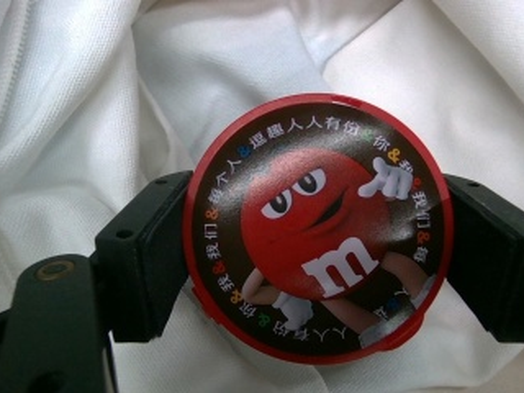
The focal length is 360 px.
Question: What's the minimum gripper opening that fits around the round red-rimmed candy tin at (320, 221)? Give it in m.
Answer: 0.066 m

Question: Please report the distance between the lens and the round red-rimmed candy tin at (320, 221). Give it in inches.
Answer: 3.4 in

